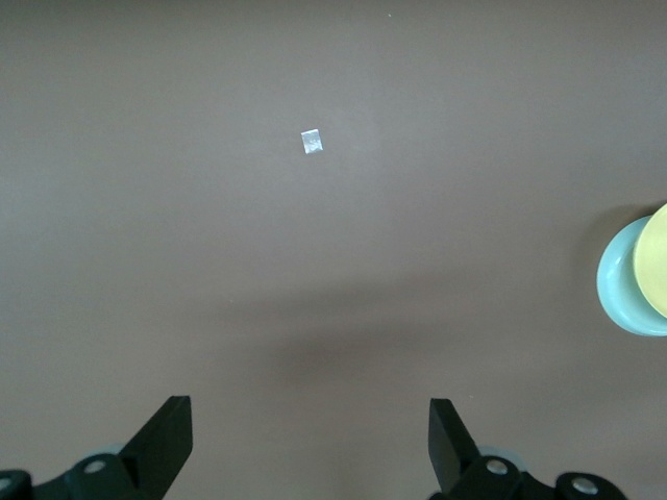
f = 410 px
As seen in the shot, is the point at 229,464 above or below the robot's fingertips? In the shot, the point at 229,464 is below the robot's fingertips.
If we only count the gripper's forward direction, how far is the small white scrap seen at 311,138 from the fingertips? Around 41 cm forward.
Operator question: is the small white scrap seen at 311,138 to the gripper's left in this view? yes
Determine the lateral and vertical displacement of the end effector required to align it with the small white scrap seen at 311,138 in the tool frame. Move 3 cm left and 19 cm up.
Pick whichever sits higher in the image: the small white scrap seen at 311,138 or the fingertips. In the image, the small white scrap seen at 311,138 appears higher than the fingertips.
